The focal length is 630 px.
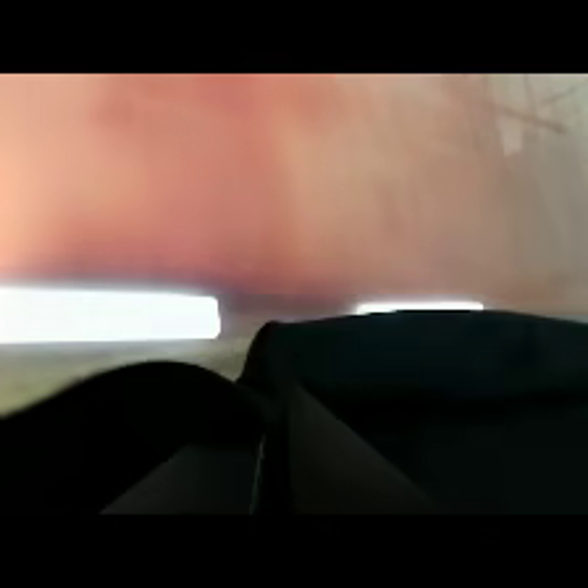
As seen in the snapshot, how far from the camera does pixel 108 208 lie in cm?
37.0

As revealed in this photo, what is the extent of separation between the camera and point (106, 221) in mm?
367

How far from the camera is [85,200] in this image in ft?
1.187
